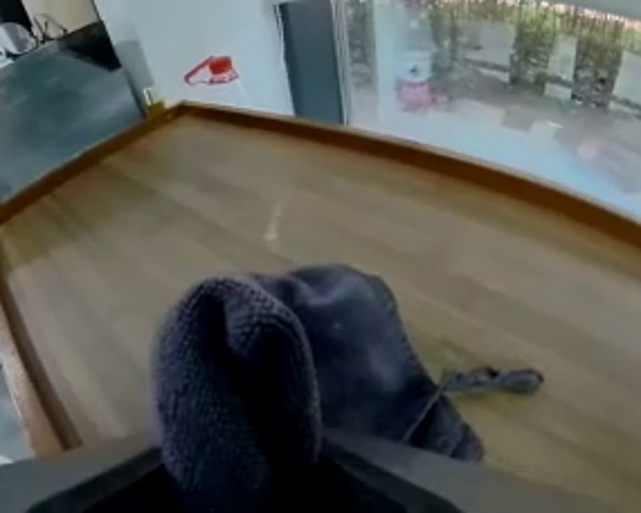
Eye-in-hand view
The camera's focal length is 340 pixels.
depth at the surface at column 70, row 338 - 16.0 cm
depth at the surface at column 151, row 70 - 38.0 cm
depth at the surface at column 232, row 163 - 28.9 cm
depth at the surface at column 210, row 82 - 41.7 cm
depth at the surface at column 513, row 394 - 13.4 cm
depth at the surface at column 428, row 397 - 12.4 cm
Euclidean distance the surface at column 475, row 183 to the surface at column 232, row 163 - 19.8 cm
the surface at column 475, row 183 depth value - 23.7 cm
